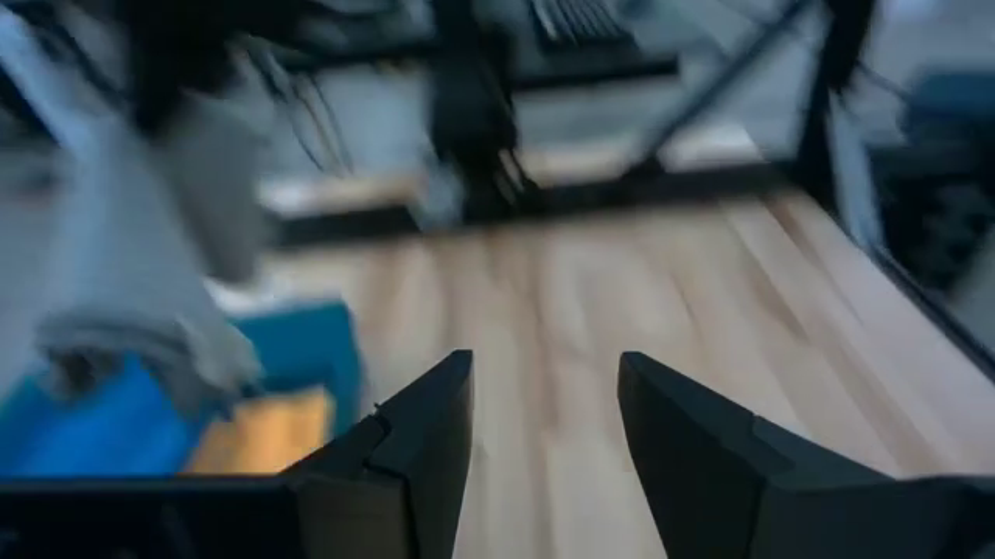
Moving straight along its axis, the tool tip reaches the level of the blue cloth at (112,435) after 0.199 meters.
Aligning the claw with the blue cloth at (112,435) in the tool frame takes 0.288 meters to the left and 0.168 meters down.
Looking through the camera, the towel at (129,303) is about 0.202 meters away.
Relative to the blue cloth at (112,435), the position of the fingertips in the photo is higher.
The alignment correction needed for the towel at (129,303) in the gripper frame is 0.161 meters to the left and 0.021 meters down.
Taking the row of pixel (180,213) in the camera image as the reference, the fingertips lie below it.
